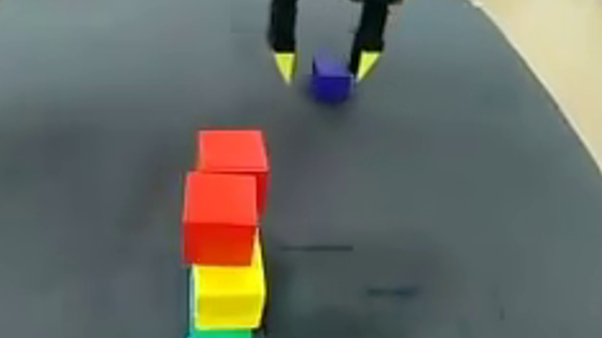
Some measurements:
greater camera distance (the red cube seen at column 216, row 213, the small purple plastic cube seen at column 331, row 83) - The small purple plastic cube
